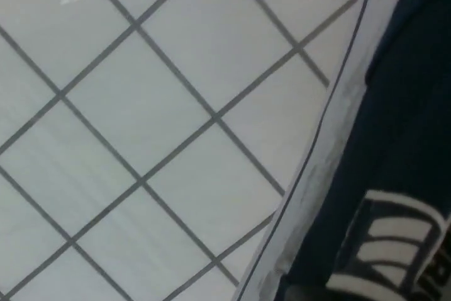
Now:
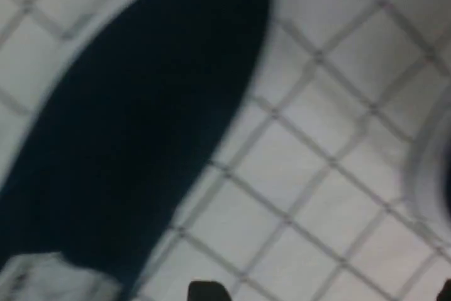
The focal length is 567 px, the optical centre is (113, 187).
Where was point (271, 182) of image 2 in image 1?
out of view
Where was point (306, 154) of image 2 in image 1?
out of view
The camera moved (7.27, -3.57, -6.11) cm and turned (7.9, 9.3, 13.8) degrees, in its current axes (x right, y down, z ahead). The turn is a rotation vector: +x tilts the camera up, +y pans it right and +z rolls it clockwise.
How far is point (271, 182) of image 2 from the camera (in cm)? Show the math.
Same point in image 1: out of view, so can't triangulate
Estimated depth ≈ 31.4 cm
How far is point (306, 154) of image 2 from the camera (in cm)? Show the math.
Same point in image 1: out of view, so can't triangulate
Estimated depth ≈ 31.5 cm
